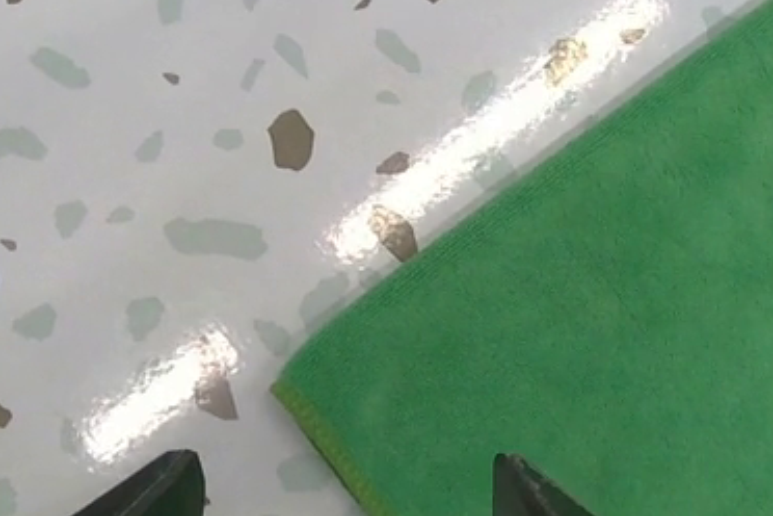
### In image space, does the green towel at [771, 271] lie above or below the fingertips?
In the image, the green towel at [771, 271] is above the fingertips.

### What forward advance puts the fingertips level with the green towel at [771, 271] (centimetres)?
Around 10.9 centimetres forward.

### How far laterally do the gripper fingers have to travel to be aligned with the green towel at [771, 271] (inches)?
5.3 inches right, more or less.

